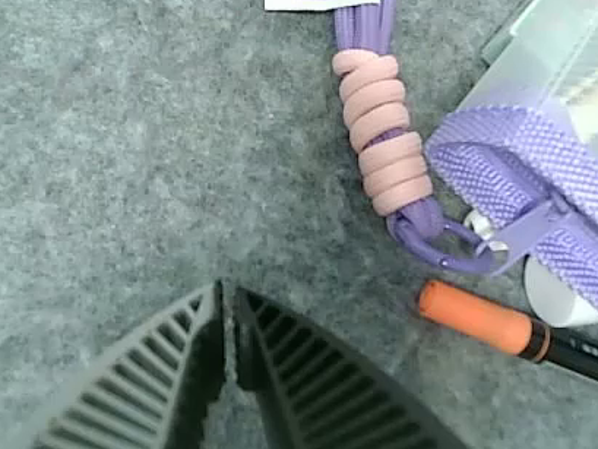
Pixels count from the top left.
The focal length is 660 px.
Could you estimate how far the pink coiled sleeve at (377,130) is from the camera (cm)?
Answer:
Roughly 15.6 centimeters from the viewpoint.
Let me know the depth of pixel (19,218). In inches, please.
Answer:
Its depth is about 5.7 inches.
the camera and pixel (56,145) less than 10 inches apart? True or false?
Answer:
true
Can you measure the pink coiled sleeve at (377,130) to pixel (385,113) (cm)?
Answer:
Straight line: 0.4 centimeters.
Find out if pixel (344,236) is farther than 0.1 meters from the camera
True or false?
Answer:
true
